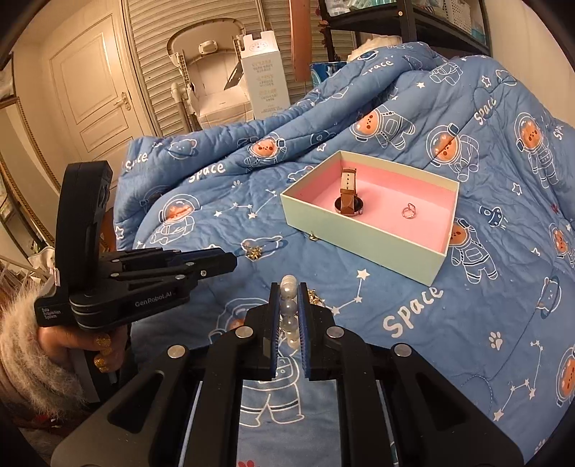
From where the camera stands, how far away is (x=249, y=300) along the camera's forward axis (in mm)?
215

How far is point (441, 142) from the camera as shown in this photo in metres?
0.281

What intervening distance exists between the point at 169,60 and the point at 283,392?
161.3 centimetres

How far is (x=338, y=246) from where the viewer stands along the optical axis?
253 millimetres

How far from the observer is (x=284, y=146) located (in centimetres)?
39.0

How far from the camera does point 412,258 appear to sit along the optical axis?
7.31 inches

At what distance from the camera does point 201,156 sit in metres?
0.377

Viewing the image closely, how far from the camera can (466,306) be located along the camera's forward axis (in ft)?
0.522

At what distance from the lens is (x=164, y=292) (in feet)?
0.381

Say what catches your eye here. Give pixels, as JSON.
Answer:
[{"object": "pearl bracelet", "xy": [289, 298]}]

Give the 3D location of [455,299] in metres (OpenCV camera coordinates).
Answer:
(0.172, 0.069, 0.169)

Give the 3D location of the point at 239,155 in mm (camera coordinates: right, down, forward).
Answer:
(-89, -143, 388)

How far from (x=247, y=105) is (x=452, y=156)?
114.1cm

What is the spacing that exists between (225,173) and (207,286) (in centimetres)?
22.6

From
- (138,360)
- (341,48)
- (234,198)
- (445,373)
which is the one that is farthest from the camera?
(341,48)

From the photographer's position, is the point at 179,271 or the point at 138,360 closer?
the point at 179,271

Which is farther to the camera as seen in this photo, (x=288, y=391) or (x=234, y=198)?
(x=234, y=198)
